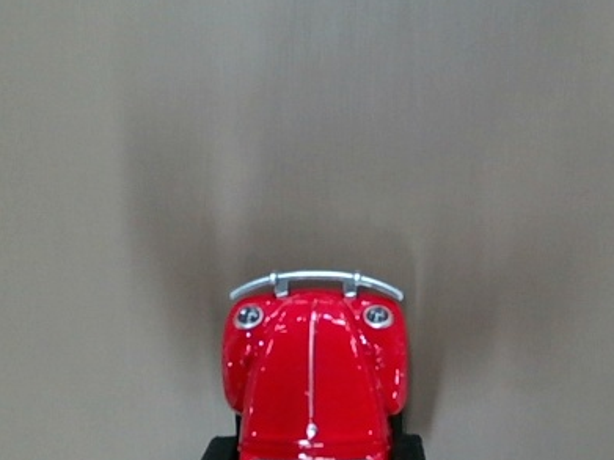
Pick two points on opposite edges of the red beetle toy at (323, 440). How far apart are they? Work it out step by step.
Actual span ~ 3.3 cm
Opposite edges: (239, 440), (390, 440)
Apparent span = 390 - 239 = 151 px
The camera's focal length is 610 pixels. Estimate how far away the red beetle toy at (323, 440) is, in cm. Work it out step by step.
Depth = focal length * actual span / apparent span = 610 * 3.3 / 151 = 13.3 cm
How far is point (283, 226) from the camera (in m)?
0.157
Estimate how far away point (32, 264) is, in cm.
16.0
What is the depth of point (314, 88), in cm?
15.2
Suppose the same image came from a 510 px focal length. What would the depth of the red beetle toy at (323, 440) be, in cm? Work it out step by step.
Depth = focal length * actual span / apparent span = 510 * 3.3 / 151 = 11.1 cm
